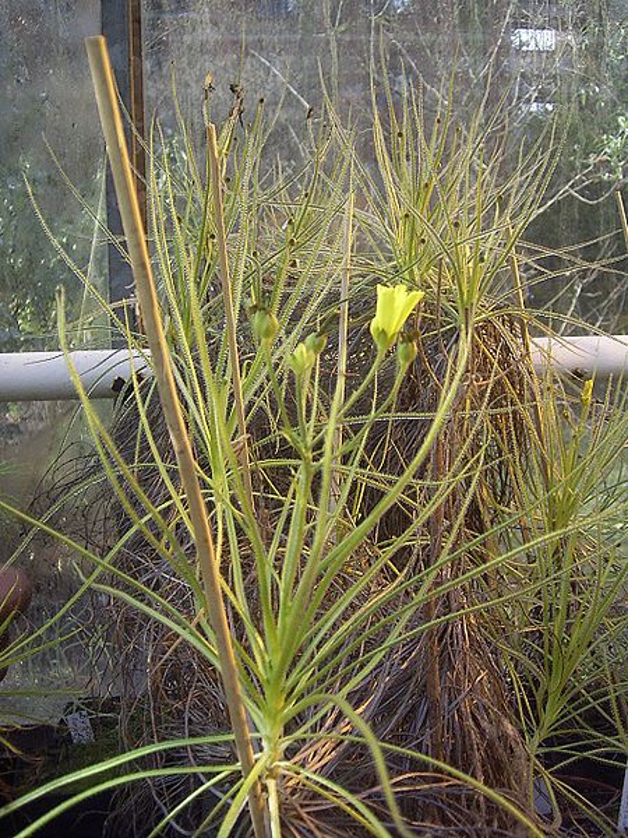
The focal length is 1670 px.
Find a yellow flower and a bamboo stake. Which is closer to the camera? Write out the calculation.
Yellow flower: at (392, 313), depth ≈ 79.3 cm
Bamboo stake: at (229, 310), depth ≈ 91.9 cm
Depths: 79.3 < 91.9
Answer: yellow flower
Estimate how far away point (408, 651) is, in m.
1.167
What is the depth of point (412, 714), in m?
1.158
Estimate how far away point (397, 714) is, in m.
1.124
